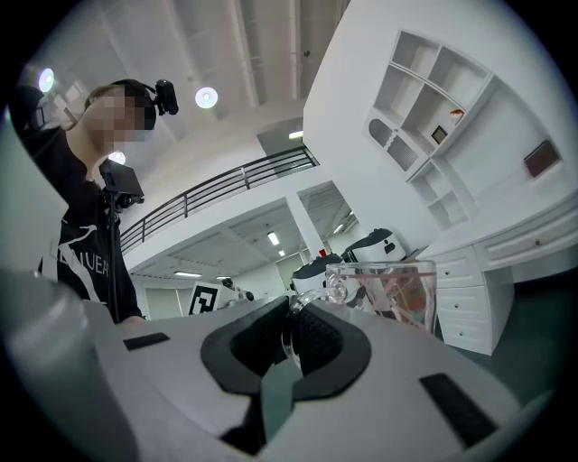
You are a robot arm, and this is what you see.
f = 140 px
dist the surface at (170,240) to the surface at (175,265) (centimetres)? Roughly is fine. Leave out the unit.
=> 159
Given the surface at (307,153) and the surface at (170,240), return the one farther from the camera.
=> surface at (307,153)
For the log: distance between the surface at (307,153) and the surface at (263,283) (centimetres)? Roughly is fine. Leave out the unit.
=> 599
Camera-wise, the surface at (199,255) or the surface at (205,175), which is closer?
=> surface at (205,175)
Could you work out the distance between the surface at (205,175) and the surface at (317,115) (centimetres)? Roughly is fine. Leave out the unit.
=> 290
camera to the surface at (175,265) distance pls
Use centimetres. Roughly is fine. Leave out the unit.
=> 341
